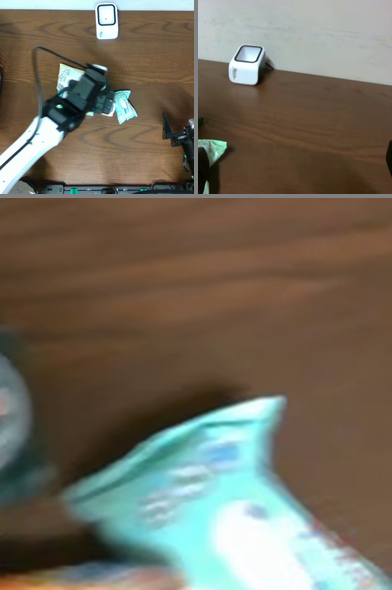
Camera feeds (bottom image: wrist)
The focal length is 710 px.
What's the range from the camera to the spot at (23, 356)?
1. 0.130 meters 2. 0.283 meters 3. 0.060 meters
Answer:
2
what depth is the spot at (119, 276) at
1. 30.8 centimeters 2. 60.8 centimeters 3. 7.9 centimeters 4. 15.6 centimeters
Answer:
1
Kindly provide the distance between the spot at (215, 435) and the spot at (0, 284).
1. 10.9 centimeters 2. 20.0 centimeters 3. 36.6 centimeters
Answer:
1
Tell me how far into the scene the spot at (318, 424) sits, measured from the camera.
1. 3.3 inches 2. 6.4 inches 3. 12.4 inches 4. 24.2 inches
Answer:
3
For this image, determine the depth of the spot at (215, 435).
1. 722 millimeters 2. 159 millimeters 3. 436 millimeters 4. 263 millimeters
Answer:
4
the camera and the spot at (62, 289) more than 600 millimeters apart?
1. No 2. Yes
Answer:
1
